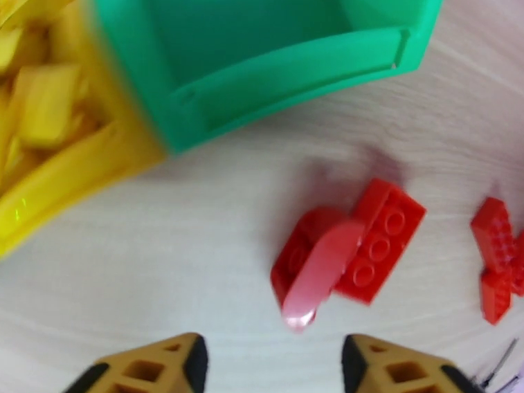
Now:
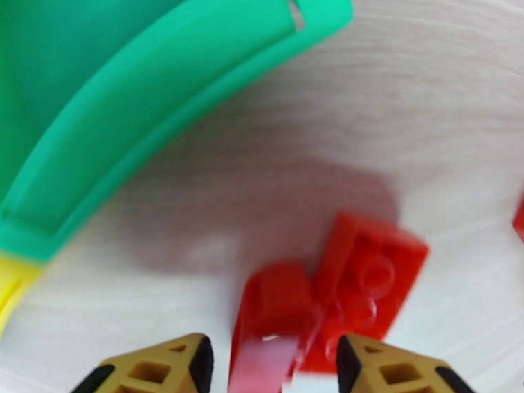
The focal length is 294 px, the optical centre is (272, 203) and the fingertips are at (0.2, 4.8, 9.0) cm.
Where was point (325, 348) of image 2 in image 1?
[353, 275]
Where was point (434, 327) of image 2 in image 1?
[410, 289]
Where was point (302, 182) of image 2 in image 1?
[354, 154]
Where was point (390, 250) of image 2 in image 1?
[405, 205]
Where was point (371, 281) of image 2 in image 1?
[392, 221]
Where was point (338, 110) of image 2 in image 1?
[383, 116]
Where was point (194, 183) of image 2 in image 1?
[287, 136]
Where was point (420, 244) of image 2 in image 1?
[420, 206]
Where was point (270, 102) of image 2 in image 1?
[347, 99]
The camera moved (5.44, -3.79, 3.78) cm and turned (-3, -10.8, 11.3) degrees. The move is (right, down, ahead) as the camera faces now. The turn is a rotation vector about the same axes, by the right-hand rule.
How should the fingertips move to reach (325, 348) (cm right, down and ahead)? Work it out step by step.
Match in image 1: (353, 275)
Lens distortion: too large to triangulate
Depth by eye ≈ 9.4 cm
Right of the camera ≈ 1.9 cm
Down from the camera ≈ 5.2 cm
Offset = (right, down, depth) - fingertips = (1.9, 5.2, 9.4) - (0.2, 4.8, 9.0) = (1.7, 0.4, 0.4) cm
Would the fingertips close on that exact spot? yes
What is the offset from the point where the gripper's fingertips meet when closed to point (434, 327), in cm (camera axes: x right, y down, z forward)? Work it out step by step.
Match in image 1: (410, 289)
Lens distortion: too large to triangulate
Depth by eye ≈ 12.7 cm
Right of the camera ≈ 8.7 cm
Down from the camera ≈ 6.7 cm
Offset = (right, down, depth) - fingertips = (8.7, 6.7, 12.7) - (0.2, 4.8, 9.0) = (8.5, 1.9, 3.7) cm
Would the fingertips close on that exact spot? no
